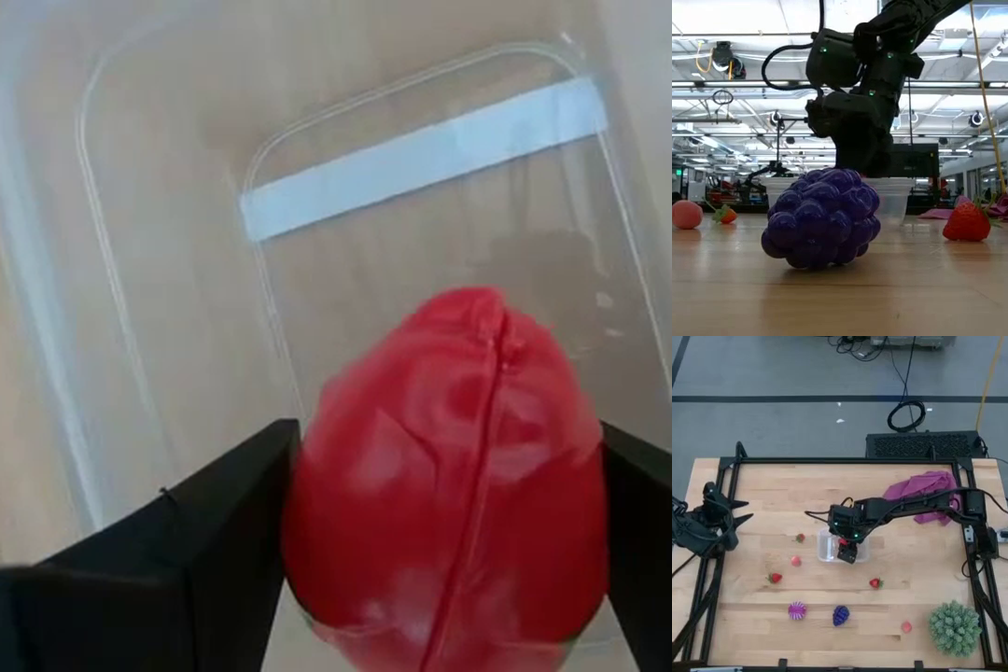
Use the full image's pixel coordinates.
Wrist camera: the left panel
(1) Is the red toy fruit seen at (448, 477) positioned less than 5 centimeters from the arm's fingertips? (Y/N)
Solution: Y
